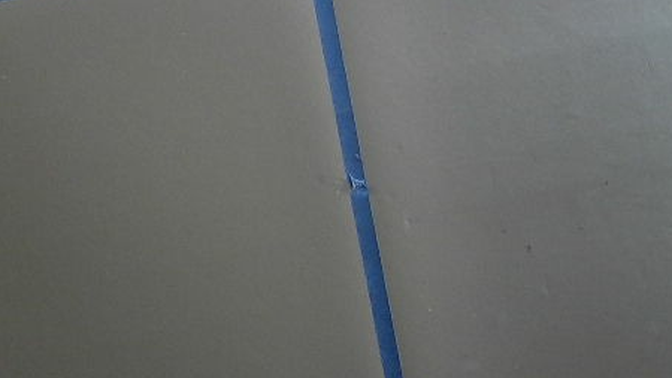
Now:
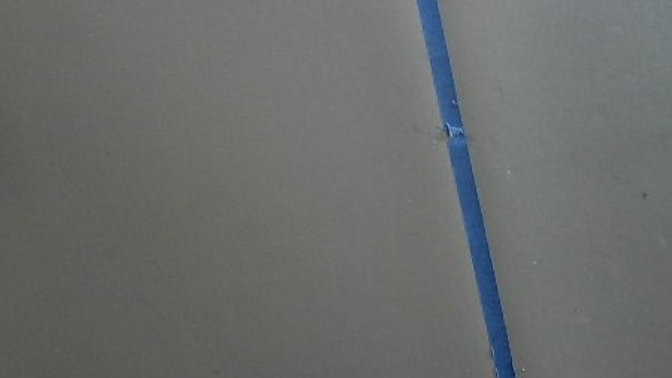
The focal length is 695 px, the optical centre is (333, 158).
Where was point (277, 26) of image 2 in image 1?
[190, 77]
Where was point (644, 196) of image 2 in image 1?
[528, 248]
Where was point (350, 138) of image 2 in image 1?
[258, 187]
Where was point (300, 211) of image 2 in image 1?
[207, 257]
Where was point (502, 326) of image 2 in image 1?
[398, 371]
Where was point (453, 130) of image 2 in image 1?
[356, 182]
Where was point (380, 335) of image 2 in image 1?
out of view
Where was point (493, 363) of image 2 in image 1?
out of view
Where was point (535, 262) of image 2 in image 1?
[429, 309]
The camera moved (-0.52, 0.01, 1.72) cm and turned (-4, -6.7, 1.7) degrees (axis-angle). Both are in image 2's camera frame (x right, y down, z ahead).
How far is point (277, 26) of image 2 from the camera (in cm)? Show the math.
In image 1: (190, 77)
Lens distortion: small
With the camera's turn undone = (190, 77) rotated by (4, 6.7, -1.7) degrees = (269, 32)
Shift in x = 269 - 277 = -8 px, too small to triangulate
Estimated depth ≈ 35.2 cm
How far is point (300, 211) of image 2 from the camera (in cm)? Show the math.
In image 1: (207, 257)
Lens distortion: small
With the camera's turn undone = (207, 257) rotated by (4, 6.7, -1.7) degrees = (292, 209)
Shift in x = 292 - 300 = -8 px, too small to triangulate
Estimated depth ≈ 36.1 cm
